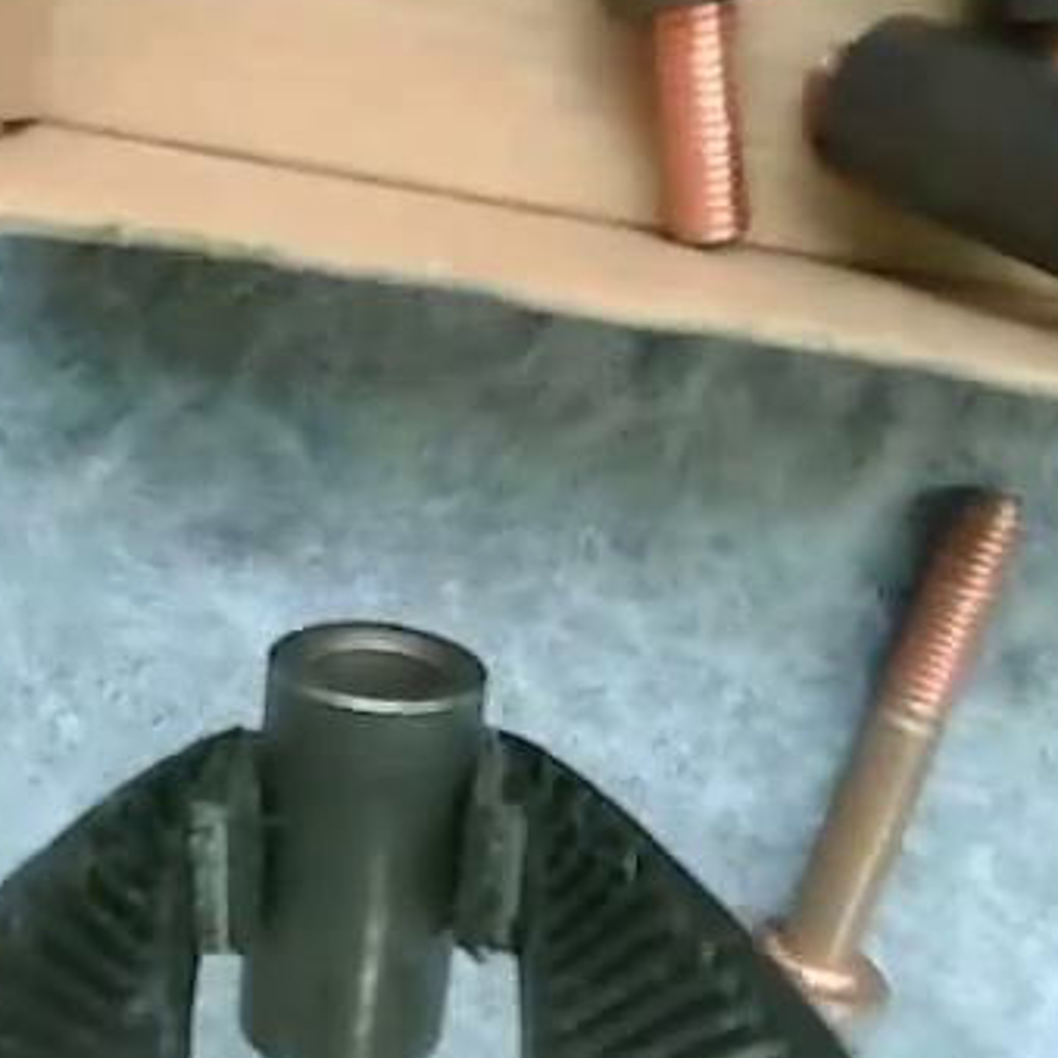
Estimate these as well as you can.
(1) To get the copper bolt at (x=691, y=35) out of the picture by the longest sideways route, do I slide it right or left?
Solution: left
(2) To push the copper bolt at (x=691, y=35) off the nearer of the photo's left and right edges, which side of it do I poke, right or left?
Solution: left
